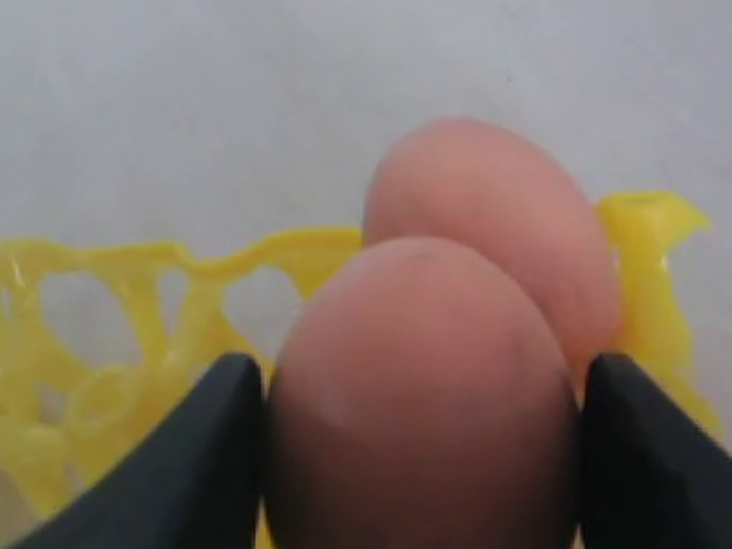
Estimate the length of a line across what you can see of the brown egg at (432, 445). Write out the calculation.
Physical size ≈ 3.8 cm
Opposite edges: (269, 445), (575, 445)
Size in pixels = 575 − 269 = 306 px
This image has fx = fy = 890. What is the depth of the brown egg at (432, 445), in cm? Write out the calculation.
Depth = focal length × physical size ÷ size in pixels = 890 × 3.8 ÷ 306 = 11.1 cm
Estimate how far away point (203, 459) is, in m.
0.091
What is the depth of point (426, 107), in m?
0.286
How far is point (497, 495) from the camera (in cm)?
10.3
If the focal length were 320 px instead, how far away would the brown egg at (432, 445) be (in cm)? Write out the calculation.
Depth = focal length × physical size ÷ size in pixels = 320 × 3.8 ÷ 306 = 4.0 cm
